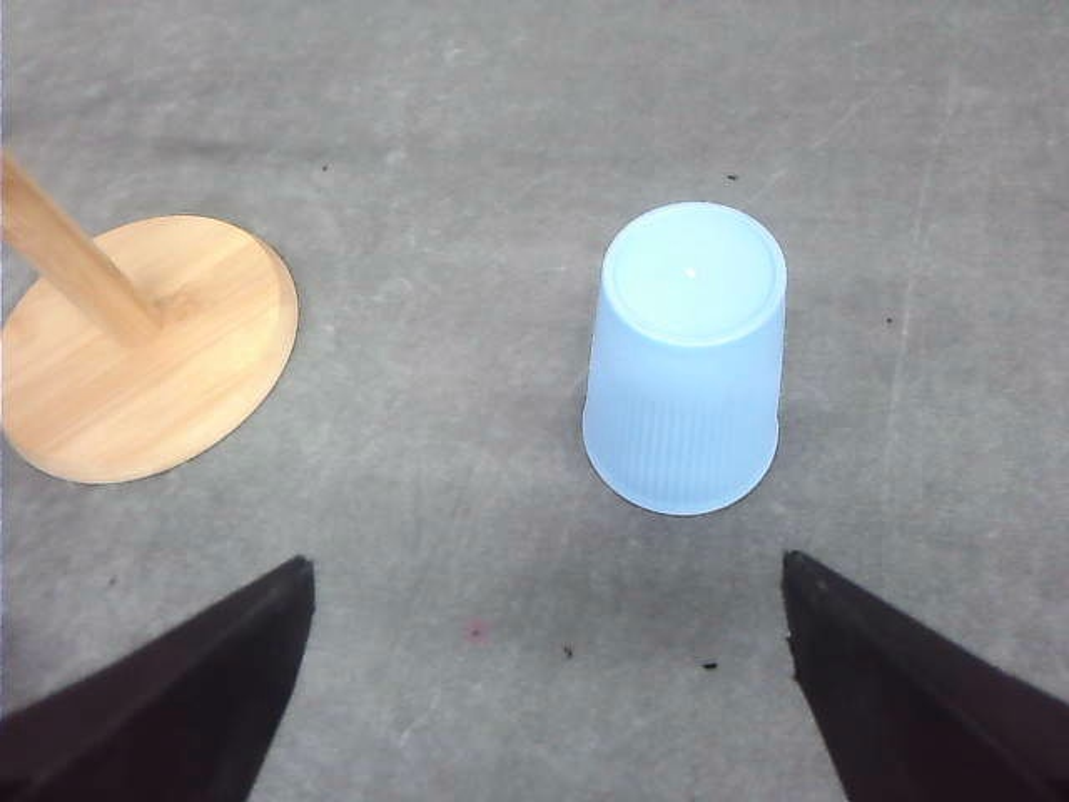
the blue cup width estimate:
6.4 centimetres
